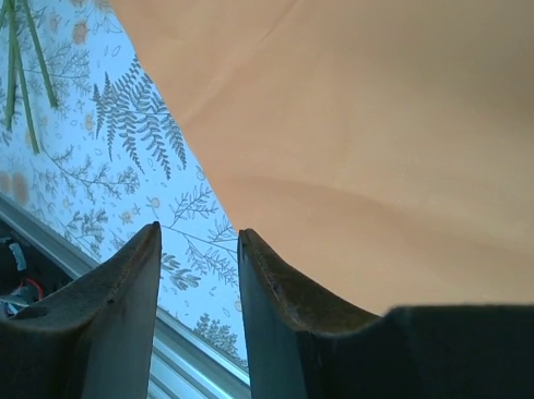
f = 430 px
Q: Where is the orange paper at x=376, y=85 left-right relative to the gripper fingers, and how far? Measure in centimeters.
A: 9.3 right
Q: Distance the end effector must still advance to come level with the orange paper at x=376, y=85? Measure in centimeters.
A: 10.4
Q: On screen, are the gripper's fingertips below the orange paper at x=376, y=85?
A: yes
